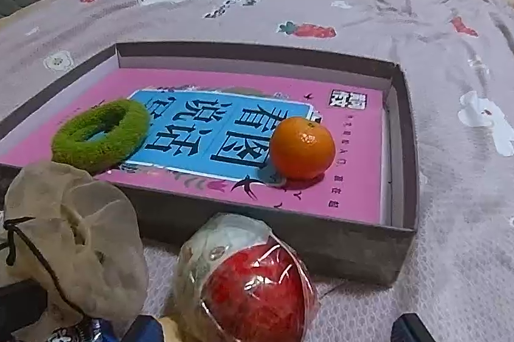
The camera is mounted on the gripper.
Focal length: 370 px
need width of the orange at (302, 146) Maybe 38 millimeters.
